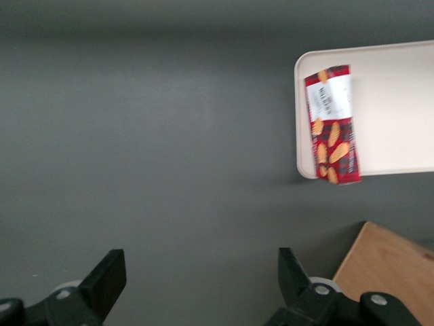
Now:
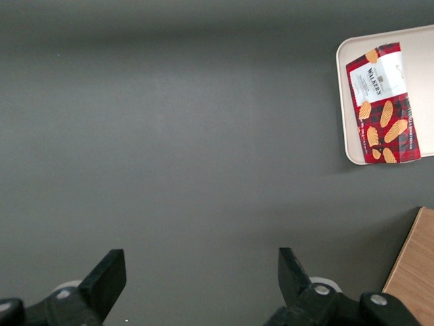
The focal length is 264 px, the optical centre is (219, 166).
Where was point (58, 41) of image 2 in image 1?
[14, 32]
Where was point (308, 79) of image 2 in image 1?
[266, 90]
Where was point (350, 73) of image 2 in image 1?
[307, 87]
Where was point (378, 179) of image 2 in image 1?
[327, 193]
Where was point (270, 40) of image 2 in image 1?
[230, 47]
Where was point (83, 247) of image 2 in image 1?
[42, 239]
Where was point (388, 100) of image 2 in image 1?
[336, 122]
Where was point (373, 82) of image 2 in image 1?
[324, 101]
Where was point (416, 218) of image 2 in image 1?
[360, 232]
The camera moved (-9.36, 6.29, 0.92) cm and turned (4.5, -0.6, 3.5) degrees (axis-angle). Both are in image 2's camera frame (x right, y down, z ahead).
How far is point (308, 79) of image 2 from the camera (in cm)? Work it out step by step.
In image 1: (266, 90)
Lens distortion: small
With the camera's turn undone = (266, 90) rotated by (-4.5, 0.6, -3.5) degrees = (264, 109)
Disparity in x = 264 - 308 = -44 px
Pixels from centre = 264 - 219 = 45 px
Depth = (focal length * move right - pixels from centre * move ahead) / disparity = (264 * (-9.36) - 45 * 0.92) / (-44) = (-2471.04 - 41.4) / (-44) = -2512.44 / (-44) = 57.1 cm
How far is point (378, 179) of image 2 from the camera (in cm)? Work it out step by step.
In image 1: (327, 193)
Lens distortion: small
With the camera's turn undone = (327, 193) rotated by (-4.5, 0.6, -3.5) degrees = (333, 207)
Disparity in x = 333 - 378 = -45 px
Pixels from centre = 333 - 219 = 114 px
Depth = (focal length * move right - pixels from centre * move ahead) / disparity = (264 * (-9.36) - 114 * 0.92) / (-45) = (-2471.04 - 104.88) / (-45) = -2575.92 / (-45) = 57.2 cm
